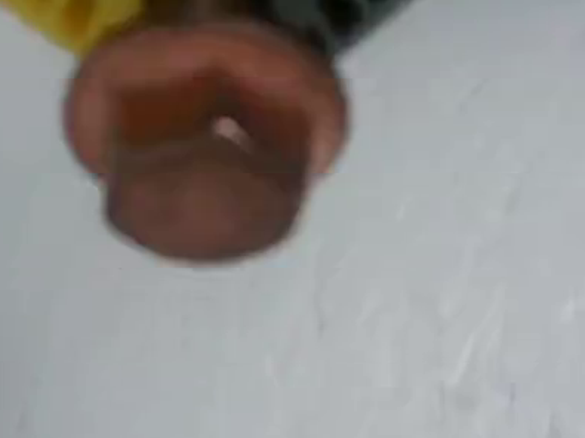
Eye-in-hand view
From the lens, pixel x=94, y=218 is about 10 inches away.
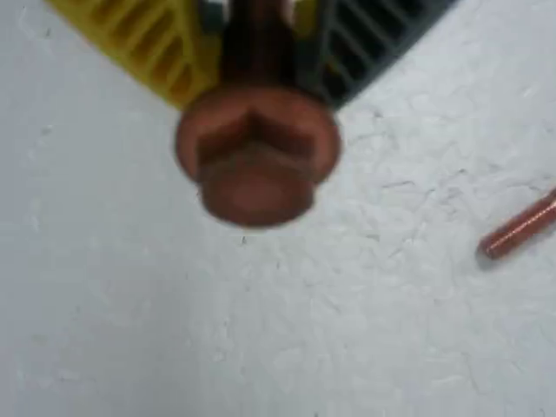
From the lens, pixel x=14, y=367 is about 11 inches away.
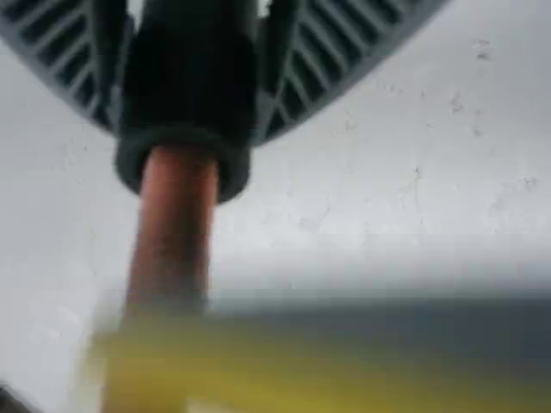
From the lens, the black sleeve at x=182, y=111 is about 2 inches away.
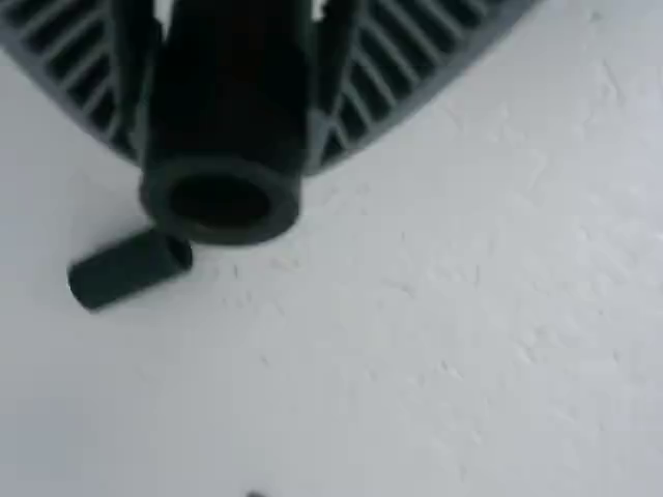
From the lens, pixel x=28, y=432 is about 10 inches away.
